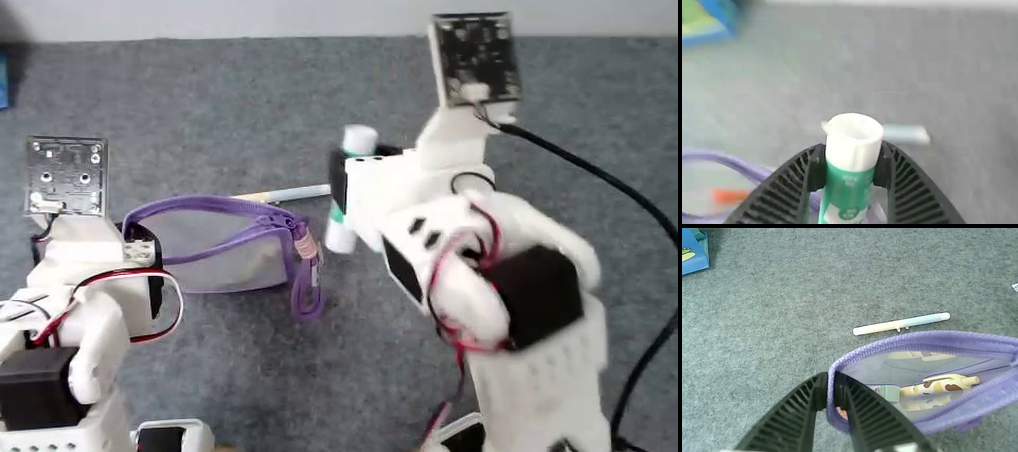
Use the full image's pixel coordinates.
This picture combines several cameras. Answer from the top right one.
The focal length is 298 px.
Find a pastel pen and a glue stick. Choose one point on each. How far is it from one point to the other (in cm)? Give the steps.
Pastel pen: at (903, 134), depth: about 40.6 cm
Glue stick: at (847, 190), depth: about 12.7 cm
Offset across the image: about 5.6 cm
Depth offset = 40.6 - 12.7 = 27.9 cm
Straight-line distance = sqrt(offset across the image^2 + depth offset^2) = sqrt(5.6^2 + 27.9^2) = 28.5 cm
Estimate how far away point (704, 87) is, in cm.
55.6
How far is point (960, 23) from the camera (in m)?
0.48
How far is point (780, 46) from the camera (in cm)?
56.6
